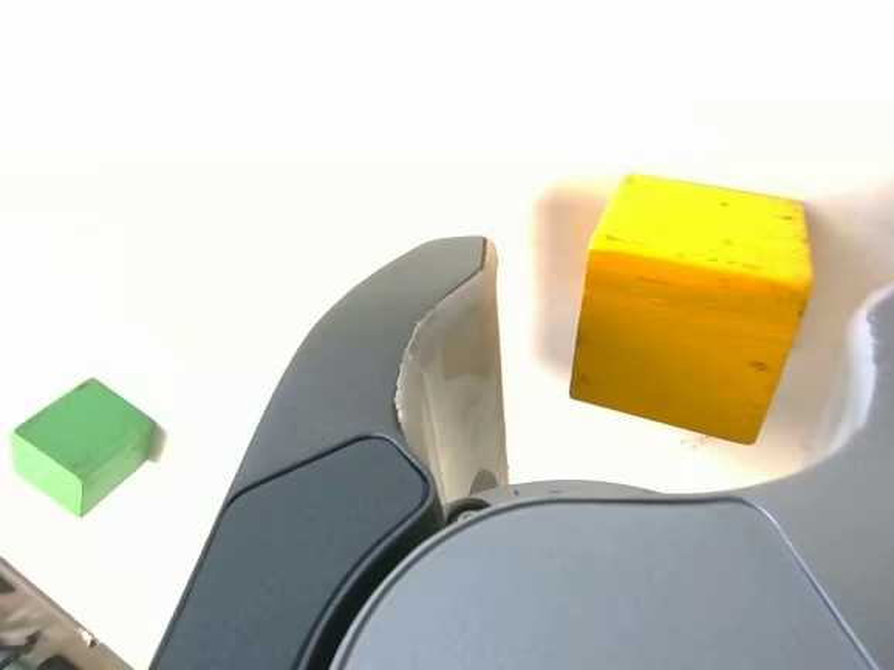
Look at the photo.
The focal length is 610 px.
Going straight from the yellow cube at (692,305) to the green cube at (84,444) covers 28.2 cm.
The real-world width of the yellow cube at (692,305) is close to 4.0 cm.
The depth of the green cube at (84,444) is 27.3 cm.
